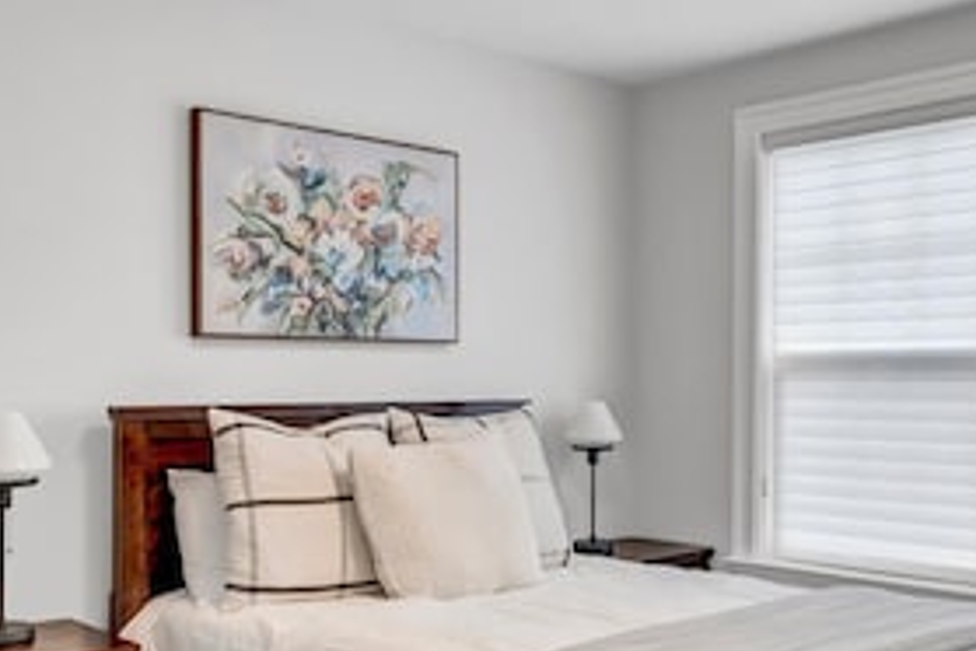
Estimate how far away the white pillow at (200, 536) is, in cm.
314.1
